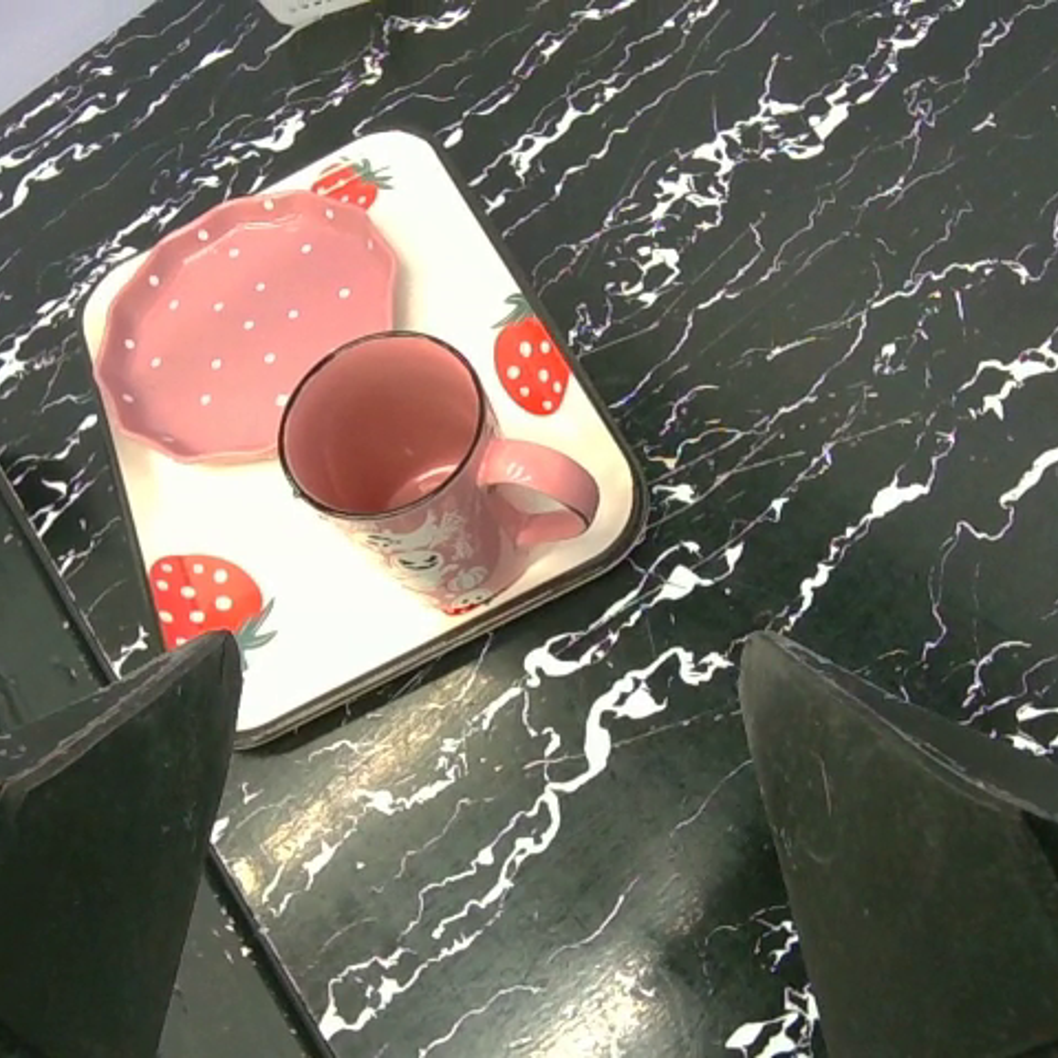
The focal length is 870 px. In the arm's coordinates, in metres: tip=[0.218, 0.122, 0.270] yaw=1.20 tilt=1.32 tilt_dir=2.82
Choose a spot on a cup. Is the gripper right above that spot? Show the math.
Cup: at (393, 446)
Going straight down, the gripper lands at: (616, 833)
Offset right in the picture ≈ -0.084 m
Offset up in the picture ≈ 0.161 m
Picture right, in the arm's axes = (cos(yaw), sin(yaw)) = (cos(1.20), sin(1.20)) = (0.362, 0.932)
Picture up, in the arm's axes = (-sin(yaw), cos(yaw)) = (-0.932, 0.362)
Move = offset right × picture right + offset up × picture up = -0.084 × (0.362, 0.932) + 0.161 × (-0.932, 0.362) = (-0.180, -0.020) m
Goal = tip + move = (0.218, 0.122) + (-0.180, -0.020) = (0.038, 0.102) m
Distance to move = √((-0.180)² + (-0.020)²) = 0.181 m
Lined up (within 0.02 m)? 0.181 ≥ 0.02, so no
